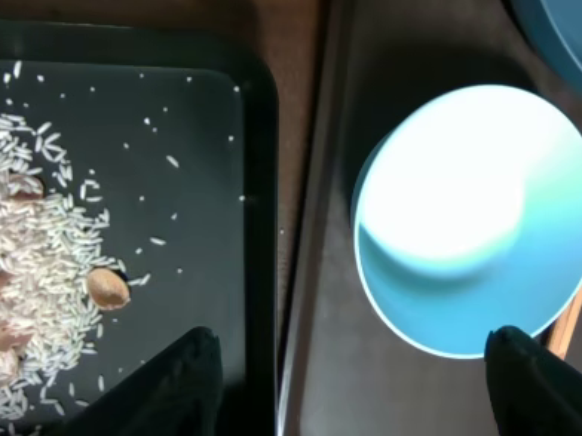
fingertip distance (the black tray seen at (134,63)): 16.2 cm
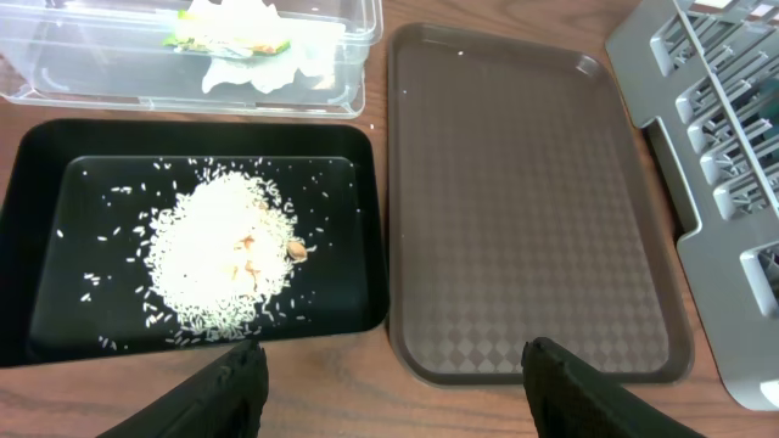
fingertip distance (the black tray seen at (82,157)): 37.2 cm
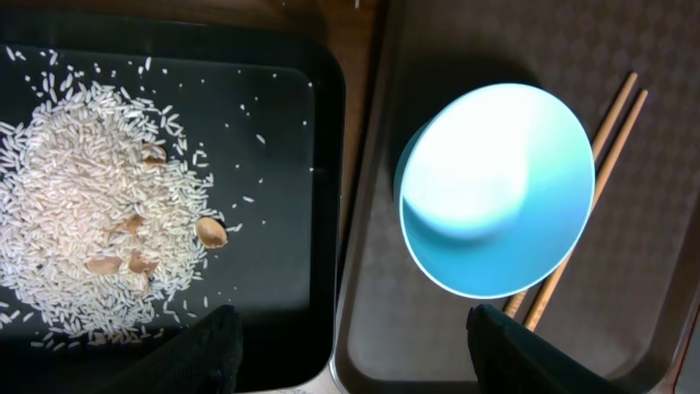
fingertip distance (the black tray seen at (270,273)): 13.7 cm
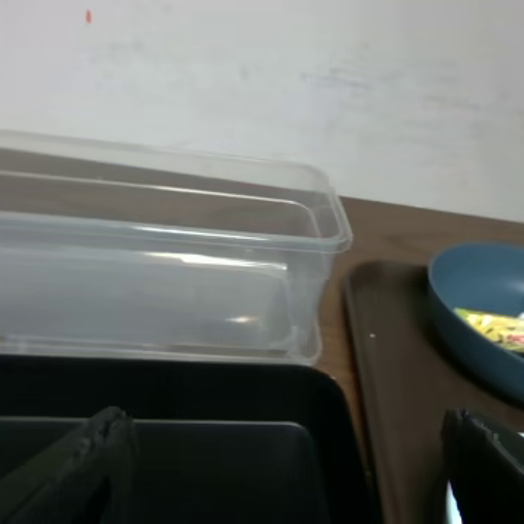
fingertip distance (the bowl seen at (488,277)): 40.9 cm
